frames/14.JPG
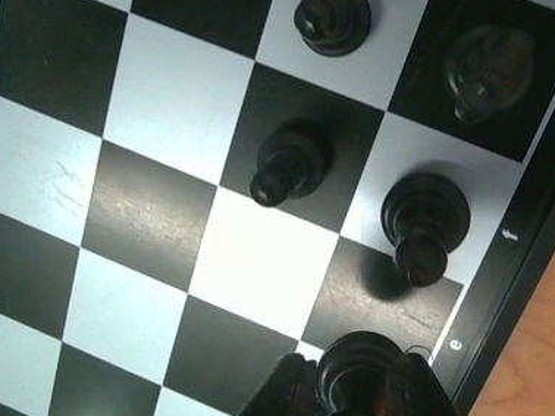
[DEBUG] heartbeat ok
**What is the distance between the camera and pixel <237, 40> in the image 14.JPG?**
129 millimeters

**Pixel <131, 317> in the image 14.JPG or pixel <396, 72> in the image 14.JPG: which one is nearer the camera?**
pixel <396, 72> in the image 14.JPG

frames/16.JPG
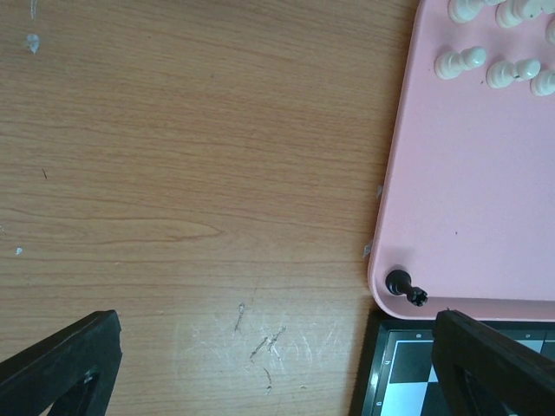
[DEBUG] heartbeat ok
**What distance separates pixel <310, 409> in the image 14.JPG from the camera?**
77 millimeters

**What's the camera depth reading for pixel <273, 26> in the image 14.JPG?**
126 millimeters

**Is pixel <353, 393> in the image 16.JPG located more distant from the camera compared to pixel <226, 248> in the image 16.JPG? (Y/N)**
Y

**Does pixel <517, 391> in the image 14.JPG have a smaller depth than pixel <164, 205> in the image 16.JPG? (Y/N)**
Y

